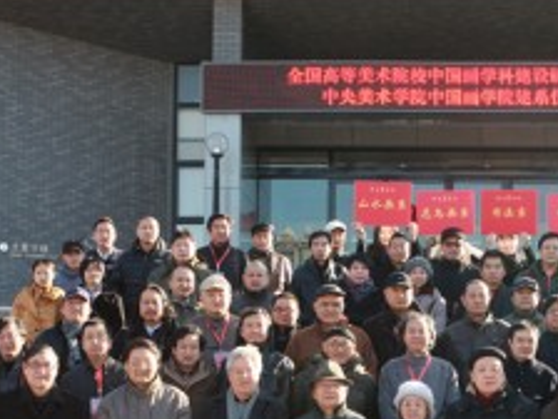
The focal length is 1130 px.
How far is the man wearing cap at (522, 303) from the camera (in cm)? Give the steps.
Endpoints: (523, 274), (523, 320)
True size ≈ 32.1 cm
Apparent size = 320 − 274 = 46 px
Distance = focal length × true size / apparent size = 1130 × 32.1 / 46 = 788.5 cm
